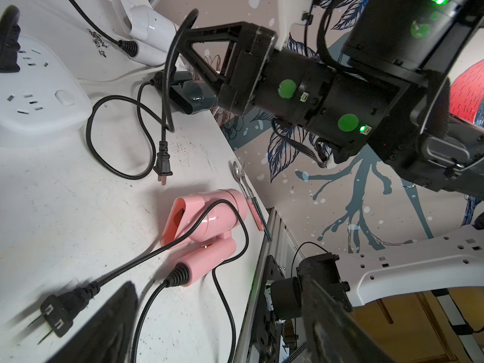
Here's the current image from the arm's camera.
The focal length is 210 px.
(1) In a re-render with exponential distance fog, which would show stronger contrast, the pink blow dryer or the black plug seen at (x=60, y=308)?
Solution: the black plug
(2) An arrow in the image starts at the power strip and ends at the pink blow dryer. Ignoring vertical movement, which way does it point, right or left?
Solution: right
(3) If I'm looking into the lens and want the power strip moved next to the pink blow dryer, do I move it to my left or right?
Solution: left
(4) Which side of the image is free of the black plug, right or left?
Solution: right
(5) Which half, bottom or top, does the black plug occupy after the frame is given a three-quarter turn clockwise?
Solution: bottom
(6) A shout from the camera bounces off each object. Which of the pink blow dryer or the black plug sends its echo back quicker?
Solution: the black plug
